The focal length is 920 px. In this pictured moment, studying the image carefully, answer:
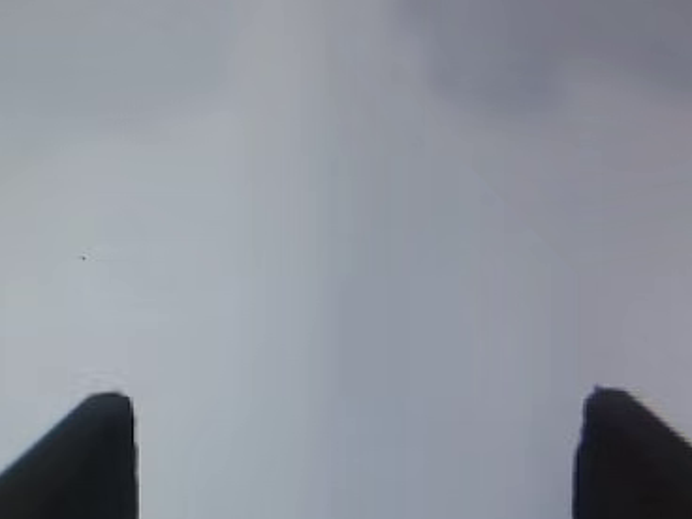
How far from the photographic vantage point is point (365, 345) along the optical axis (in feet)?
0.85

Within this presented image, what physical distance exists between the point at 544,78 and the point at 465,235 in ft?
0.15

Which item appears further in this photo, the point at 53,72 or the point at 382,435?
the point at 382,435

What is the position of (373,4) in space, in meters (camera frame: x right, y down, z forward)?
(0.007, -0.066, 0.238)

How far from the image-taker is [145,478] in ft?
0.88

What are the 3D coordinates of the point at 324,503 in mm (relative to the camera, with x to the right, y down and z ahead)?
(-6, 70, 269)

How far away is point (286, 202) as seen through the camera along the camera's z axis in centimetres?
25.0

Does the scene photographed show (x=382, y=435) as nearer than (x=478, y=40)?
No

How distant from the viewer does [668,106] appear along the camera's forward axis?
0.24 metres

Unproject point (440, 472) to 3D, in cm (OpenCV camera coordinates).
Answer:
(2.7, 6.1, 26.8)

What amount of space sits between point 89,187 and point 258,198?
0.149ft

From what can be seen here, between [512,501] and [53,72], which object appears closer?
[53,72]

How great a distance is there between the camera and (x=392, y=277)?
255mm

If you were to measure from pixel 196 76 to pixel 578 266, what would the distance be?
0.379ft

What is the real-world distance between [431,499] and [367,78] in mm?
121

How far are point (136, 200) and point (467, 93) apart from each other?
0.09 metres

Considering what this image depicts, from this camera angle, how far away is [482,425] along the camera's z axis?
0.27 metres

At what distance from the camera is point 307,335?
0.847ft

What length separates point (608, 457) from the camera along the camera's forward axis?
0.353 ft

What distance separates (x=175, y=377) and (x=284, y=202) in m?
0.06

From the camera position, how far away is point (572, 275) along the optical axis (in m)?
0.26
